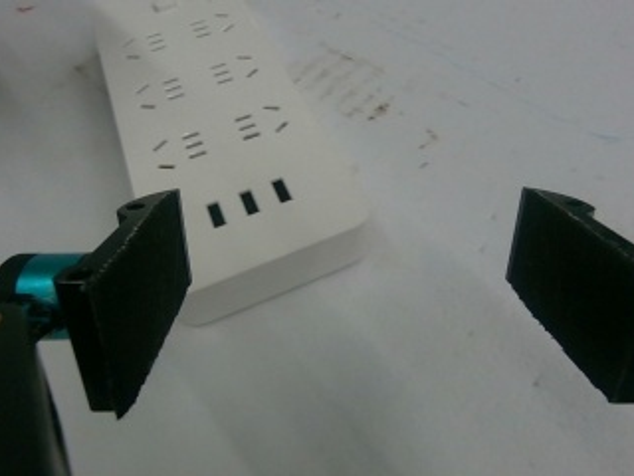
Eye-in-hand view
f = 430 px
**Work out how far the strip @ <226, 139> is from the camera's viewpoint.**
Around 0.193 m.

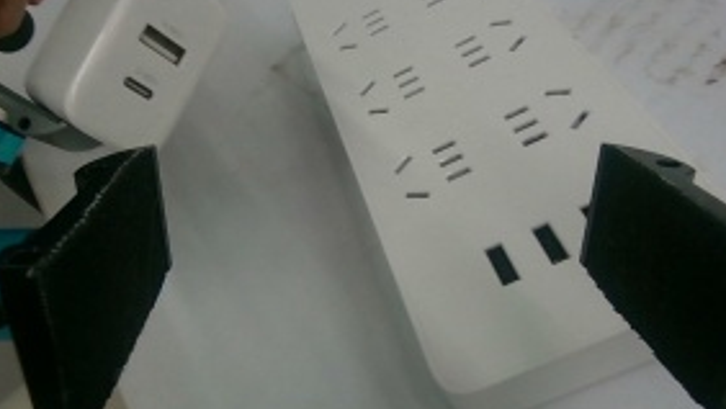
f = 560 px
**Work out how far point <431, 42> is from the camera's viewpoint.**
Around 0.215 m.

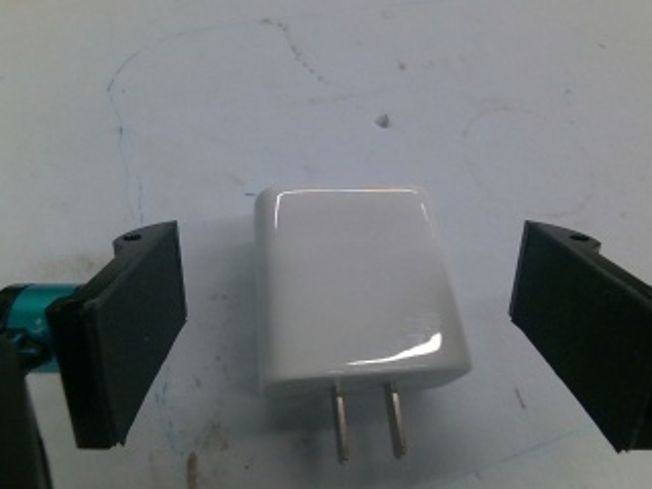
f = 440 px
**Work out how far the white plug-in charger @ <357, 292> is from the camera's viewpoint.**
Around 0.101 m.

